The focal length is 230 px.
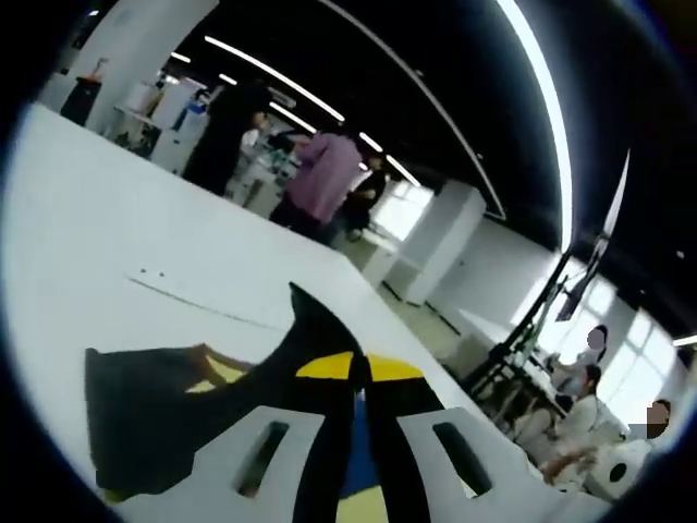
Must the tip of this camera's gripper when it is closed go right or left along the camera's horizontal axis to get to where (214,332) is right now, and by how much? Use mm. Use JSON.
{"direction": "left", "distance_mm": 188}

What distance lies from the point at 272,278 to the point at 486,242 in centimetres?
508.7

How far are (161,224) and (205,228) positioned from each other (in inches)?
5.06

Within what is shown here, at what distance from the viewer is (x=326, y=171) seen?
160.3cm

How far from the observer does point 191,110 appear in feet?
4.441

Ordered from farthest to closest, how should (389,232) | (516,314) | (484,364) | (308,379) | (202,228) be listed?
(389,232)
(516,314)
(484,364)
(202,228)
(308,379)

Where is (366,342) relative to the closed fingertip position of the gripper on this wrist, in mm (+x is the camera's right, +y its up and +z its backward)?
(21, -141, -364)

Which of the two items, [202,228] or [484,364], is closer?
[202,228]

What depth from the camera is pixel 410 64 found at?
1.972 m

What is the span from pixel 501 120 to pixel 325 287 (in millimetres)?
2977

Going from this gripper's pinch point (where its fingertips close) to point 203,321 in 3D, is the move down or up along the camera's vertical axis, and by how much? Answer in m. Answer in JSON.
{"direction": "down", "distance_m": 0.038}

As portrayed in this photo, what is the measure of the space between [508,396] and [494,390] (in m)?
0.182

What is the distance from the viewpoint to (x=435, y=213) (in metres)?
4.564

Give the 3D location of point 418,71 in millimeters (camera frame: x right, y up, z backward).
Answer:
(711, 2169, -2009)

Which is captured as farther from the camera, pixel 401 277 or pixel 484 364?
pixel 401 277

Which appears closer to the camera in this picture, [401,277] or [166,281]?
[166,281]

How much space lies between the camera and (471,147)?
9.485 ft

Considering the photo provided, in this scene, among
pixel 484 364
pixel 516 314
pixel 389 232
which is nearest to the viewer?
pixel 484 364

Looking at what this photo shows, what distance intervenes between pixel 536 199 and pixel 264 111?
4030 mm

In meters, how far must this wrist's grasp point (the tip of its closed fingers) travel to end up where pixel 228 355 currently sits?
0.207

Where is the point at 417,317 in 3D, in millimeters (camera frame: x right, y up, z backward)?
(1033, -1065, -3845)

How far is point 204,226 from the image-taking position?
475mm

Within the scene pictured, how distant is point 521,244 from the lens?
3997mm

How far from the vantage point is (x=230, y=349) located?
0.813 feet

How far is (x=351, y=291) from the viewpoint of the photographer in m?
0.728

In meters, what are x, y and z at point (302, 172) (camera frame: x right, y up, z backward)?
(-0.421, 0.628, -1.632)

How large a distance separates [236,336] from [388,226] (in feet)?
17.911
